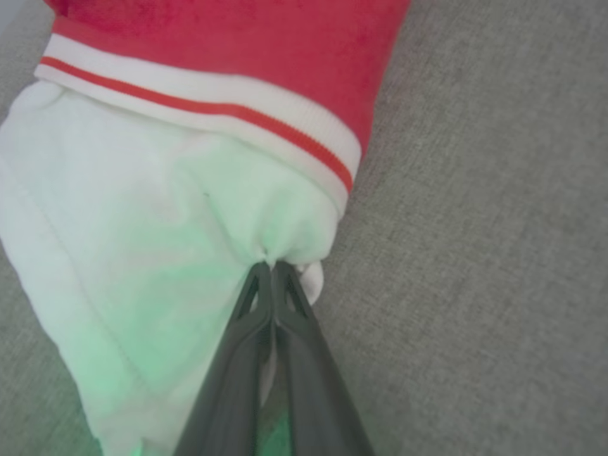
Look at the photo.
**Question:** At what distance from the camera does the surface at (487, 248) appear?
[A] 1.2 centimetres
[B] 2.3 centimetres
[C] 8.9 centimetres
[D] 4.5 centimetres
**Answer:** C

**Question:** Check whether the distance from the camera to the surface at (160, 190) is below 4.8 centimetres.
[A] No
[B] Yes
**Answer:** A

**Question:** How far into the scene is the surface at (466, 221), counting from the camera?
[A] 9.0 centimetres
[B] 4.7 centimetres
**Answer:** A

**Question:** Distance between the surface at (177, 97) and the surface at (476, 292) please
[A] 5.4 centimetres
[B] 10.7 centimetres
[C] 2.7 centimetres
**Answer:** B

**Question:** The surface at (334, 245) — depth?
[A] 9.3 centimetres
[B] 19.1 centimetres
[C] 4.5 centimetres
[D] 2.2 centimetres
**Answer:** A

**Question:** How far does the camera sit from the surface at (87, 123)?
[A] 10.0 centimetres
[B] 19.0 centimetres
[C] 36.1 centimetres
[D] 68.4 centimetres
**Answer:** A

